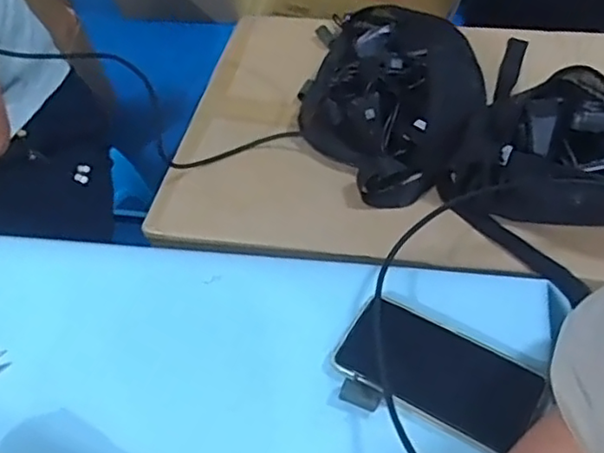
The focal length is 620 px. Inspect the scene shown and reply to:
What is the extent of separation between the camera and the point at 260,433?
509 millimetres

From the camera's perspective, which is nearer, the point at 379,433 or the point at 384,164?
the point at 379,433

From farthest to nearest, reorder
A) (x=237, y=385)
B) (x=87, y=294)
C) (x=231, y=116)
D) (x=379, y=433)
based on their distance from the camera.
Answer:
(x=231, y=116) > (x=87, y=294) > (x=237, y=385) > (x=379, y=433)

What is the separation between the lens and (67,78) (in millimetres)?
993

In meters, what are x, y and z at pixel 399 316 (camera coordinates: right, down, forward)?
(0.086, 0.078, 0.538)

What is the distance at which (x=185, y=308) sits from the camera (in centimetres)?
58.8

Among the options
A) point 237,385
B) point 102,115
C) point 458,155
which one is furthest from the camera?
point 102,115

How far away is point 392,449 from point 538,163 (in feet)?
1.05

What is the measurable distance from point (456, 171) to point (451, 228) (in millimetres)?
67

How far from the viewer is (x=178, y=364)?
55.4cm

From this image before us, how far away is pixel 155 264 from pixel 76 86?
51.3 cm

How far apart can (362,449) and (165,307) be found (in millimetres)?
226

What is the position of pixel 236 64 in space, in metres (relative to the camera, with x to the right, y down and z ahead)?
(-0.088, -0.219, 0.842)

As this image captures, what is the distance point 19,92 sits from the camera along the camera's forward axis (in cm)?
91.2

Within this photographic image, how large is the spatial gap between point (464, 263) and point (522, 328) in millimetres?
107

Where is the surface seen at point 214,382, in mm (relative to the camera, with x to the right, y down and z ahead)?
(-74, 133, 541)

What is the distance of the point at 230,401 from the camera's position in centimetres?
52.9

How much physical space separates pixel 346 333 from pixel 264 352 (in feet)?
0.24

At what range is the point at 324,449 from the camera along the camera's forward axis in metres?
0.49

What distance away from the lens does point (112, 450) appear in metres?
0.51

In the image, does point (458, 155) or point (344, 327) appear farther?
point (458, 155)

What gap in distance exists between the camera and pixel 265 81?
2.695 feet

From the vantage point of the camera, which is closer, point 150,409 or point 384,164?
point 150,409
